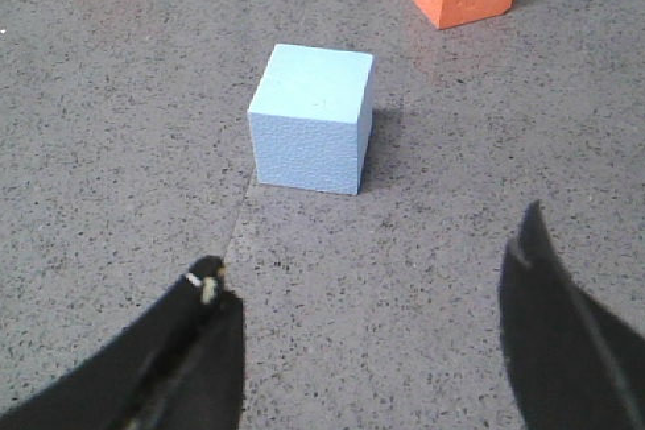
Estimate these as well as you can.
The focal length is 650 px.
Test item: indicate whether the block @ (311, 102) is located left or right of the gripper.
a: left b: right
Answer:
a: left
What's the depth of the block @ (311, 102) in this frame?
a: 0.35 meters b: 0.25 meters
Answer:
a: 0.35 meters
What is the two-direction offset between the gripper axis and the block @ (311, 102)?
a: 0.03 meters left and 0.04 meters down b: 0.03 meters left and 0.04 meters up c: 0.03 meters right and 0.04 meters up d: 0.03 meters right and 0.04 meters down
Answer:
a: 0.03 meters left and 0.04 meters down
